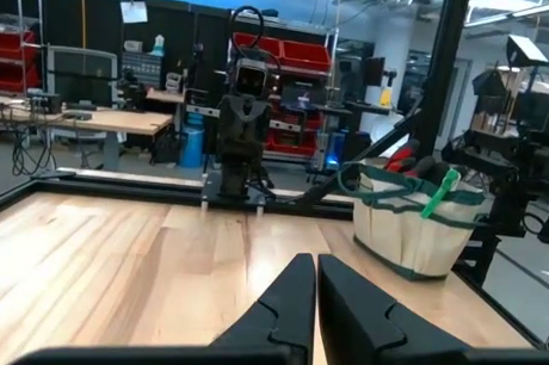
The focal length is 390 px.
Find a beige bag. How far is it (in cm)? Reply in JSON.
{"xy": [415, 243], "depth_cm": 55.6}
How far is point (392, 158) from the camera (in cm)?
62.6
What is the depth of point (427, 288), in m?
0.557
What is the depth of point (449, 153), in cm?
105.2
